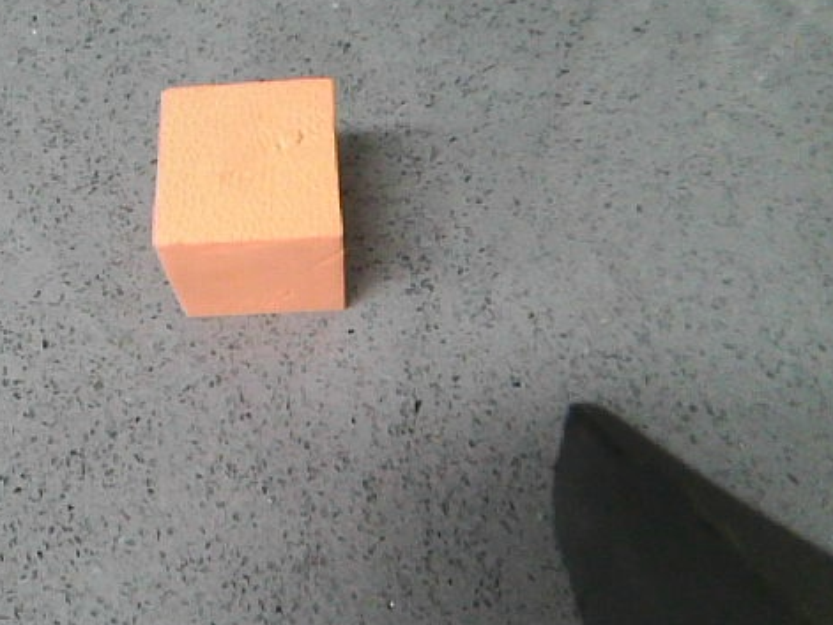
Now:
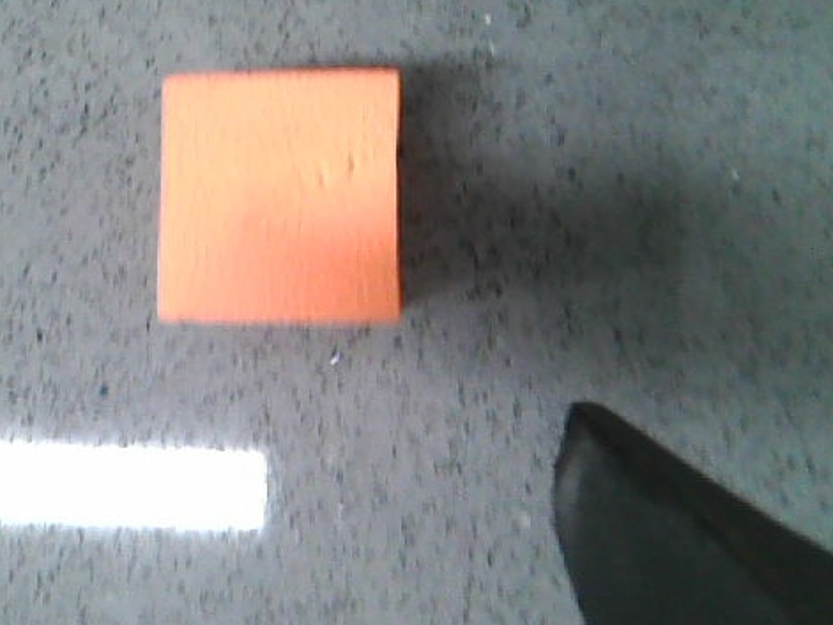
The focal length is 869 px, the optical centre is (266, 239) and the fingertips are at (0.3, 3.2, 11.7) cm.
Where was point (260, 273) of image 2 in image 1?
[234, 209]
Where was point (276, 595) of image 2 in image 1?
[252, 557]
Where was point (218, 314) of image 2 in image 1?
[201, 236]
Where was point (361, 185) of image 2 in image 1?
[309, 148]
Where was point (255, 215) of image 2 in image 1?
[229, 171]
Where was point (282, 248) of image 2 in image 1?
[250, 192]
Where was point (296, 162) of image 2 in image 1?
[260, 135]
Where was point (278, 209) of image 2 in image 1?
[246, 166]
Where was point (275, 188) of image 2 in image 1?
[244, 153]
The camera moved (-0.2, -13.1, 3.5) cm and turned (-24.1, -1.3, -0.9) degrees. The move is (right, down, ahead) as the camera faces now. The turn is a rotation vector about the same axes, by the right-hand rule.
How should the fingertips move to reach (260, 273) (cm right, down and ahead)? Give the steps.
Match in image 1: (234, 209)
Lens distortion: small
Without the rotation = (234, 209) rotated by (24.1, 1.3, 0.9) degrees = (255, -187)
Shift in y = -187 − 273 = -460 px
Pixels from centre = -187 − 239 = -426 px
Depth = (focal length × move down − pixels from centre × move ahead) ÷ shift = (869 × (-13.1) − (-426) × 3.5) ÷ (-460) = (-11383.9 − (-1491)) ÷ (-460) = -9892.9 ÷ (-460) = 21.5 cm
Right of the camera = (x − centre x) × depth ÷ focal length = (260 − 266) × 21.5 ÷ 869 = -0.1 cm
Down from the camera = (y − centre y) × depth ÷ focal length = (273 − 239) × 21.5 ÷ 869 = 0.8 cm
Offset = (right, down, depth) − fingertips = (-0.1, 0.8, 21.5) − (0.3, 3.2, 11.7) = (-0.4, -2.4, 9.8) cm
Between the fingers? no
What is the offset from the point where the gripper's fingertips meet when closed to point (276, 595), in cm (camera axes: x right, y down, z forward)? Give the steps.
Match in image 1: (252, 557)
Lens distortion: small
Without the rotation = (252, 557) rotated by (24.1, 1.3, 0.9) degrees = (270, 178)
Shift in y = 178 − 595 = -417 px
Pixels from centre = 178 − 239 = -61 px
Depth = (focal length × move down − pixels from centre × move ahead) ÷ shift = (869 × (-13.1) − (-61) × 3.5) ÷ (-417) = (-11383.9 − (-213.5)) ÷ (-417) = -11170.4 ÷ (-417) = 26.8 cm
Right of the camera = (x − centre x) × depth ÷ focal length = (276 − 266) × 26.8 ÷ 869 = 0.3 cm
Down from the camera = (y − centre y) × depth ÷ focal length = (595 − 239) × 26.8 ÷ 869 = 11.0 cm
Offset = (right, down, depth) − fingertips = (0.3, 11.0, 26.8) − (0.3, 3.2, 11.7) = (0.0, 7.8, 15.1) cm
Between the fingers? no
